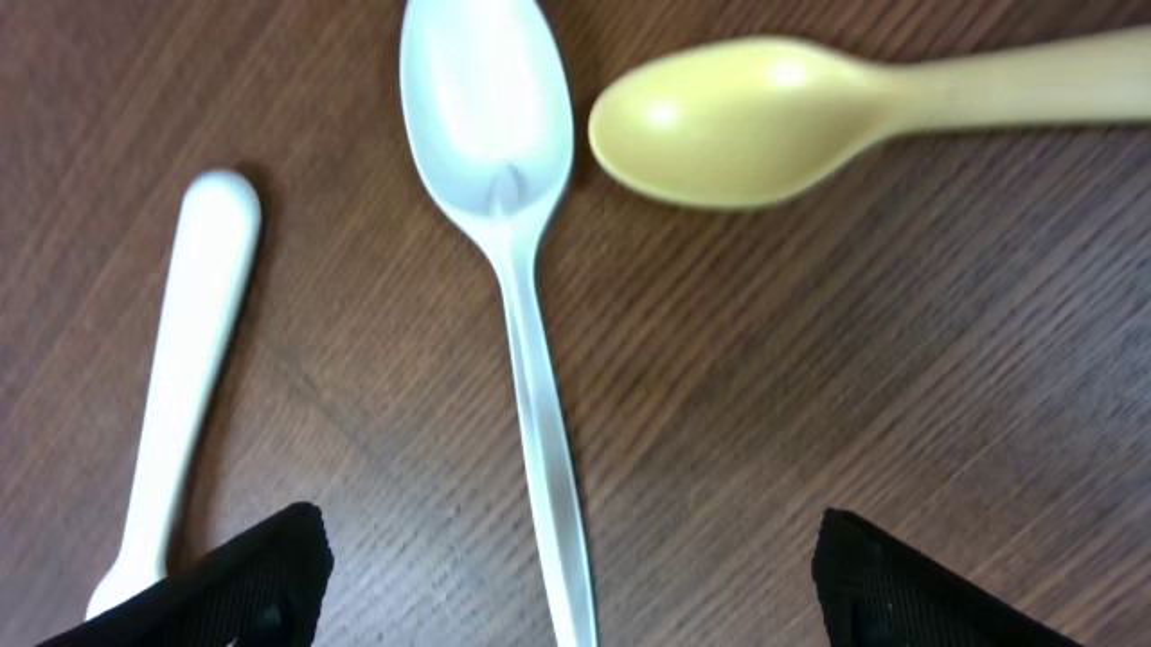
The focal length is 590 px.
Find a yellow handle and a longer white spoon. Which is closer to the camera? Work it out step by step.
Yellow handle: at (1069, 81), depth ≈ 10.9 cm
Longer white spoon: at (218, 230), depth ≈ 14.9 cm
Comparison: 10.9 < 14.9
Closer to the camera: yellow handle
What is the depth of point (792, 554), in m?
0.125
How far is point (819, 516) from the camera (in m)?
0.124
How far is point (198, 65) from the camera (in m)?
0.154
